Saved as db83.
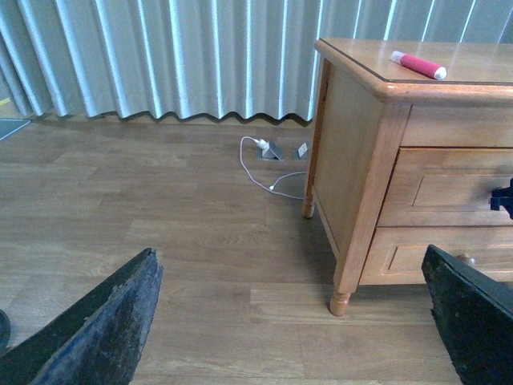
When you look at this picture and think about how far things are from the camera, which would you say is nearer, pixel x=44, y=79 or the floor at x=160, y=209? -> It's the floor at x=160, y=209.
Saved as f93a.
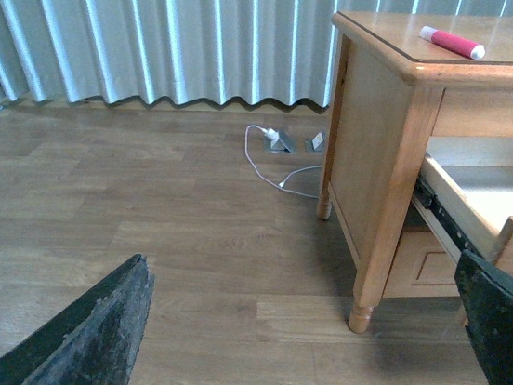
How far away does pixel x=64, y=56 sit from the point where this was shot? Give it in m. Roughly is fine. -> I'd estimate 1.6 meters.
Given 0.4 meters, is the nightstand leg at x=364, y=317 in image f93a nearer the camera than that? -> No.
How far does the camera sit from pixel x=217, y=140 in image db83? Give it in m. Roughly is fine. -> 1.5 meters, roughly.
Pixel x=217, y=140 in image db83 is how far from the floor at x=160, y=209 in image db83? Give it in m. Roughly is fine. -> About 0.6 meters.
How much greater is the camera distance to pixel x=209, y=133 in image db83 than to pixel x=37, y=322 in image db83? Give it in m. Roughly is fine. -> The gap is 0.9 meters.
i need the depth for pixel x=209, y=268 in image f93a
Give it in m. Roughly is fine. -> Looks like 0.9 meters.
